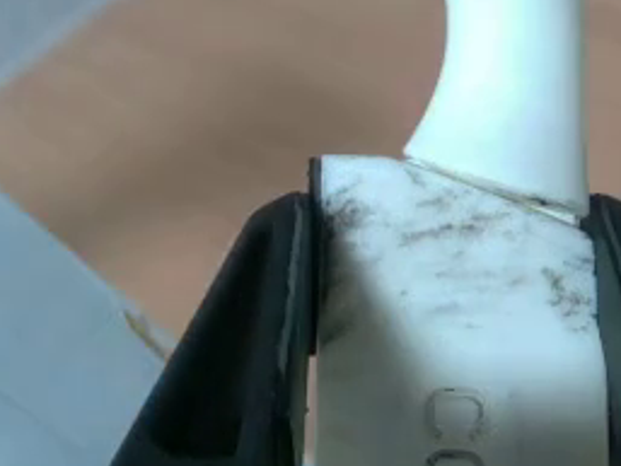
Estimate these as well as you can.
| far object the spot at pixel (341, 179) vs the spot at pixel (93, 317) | the spot at pixel (93, 317) |
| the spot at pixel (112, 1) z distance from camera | 1091 millimetres |
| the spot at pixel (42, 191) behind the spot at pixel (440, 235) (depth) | 785 millimetres |
